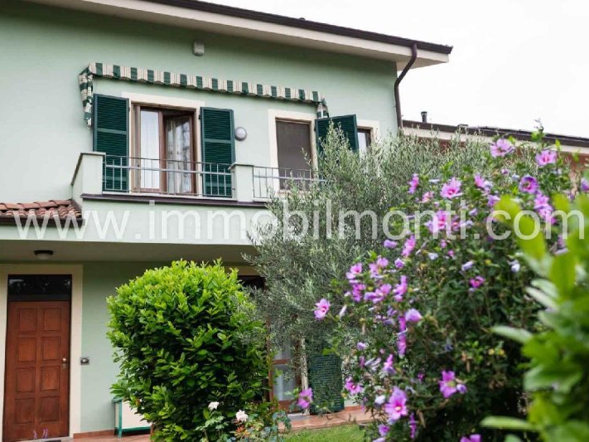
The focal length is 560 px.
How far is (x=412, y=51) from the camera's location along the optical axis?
12483 millimetres

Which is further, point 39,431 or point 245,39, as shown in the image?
point 245,39

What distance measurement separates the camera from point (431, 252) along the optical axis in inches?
134

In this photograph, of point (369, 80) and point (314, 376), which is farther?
point (369, 80)

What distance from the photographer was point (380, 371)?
3.60 metres

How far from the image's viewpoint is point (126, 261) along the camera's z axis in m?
10.7

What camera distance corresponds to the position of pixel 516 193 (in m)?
3.42

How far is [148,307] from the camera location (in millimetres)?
6313

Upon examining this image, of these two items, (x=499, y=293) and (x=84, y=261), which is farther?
(x=84, y=261)

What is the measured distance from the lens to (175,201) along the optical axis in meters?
9.00

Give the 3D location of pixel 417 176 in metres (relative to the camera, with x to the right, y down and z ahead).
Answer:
(0.85, -0.31, 3.90)

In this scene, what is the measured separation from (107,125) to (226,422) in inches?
239

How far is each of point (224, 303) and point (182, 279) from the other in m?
0.55

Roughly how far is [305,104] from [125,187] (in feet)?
14.0

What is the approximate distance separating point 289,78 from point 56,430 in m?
8.09

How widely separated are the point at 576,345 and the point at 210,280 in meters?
5.34

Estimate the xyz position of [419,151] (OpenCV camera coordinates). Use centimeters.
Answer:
(148, -82, 661)

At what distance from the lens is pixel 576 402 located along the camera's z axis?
151 cm

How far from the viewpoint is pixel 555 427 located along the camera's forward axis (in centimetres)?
157

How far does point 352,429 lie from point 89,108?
704 cm

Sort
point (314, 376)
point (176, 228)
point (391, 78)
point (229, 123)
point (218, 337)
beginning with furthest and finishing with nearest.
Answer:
point (391, 78) → point (229, 123) → point (176, 228) → point (314, 376) → point (218, 337)

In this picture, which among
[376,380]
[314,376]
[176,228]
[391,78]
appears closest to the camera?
[376,380]

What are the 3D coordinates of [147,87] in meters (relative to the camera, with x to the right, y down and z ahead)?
(-2.78, -2.51, 10.60)
